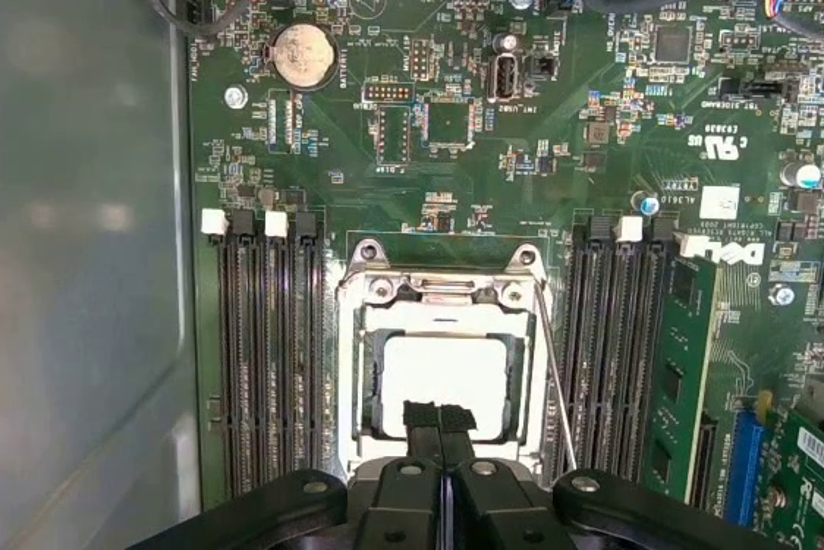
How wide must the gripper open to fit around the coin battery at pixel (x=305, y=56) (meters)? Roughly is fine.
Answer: approximately 0.02 meters
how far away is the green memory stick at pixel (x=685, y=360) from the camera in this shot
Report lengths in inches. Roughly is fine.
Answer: approximately 7 inches
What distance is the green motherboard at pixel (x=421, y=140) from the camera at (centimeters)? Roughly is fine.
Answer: approximately 20 centimeters
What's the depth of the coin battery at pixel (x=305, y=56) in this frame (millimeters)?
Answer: approximately 190 millimeters
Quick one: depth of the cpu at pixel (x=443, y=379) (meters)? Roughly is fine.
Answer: approximately 0.21 meters
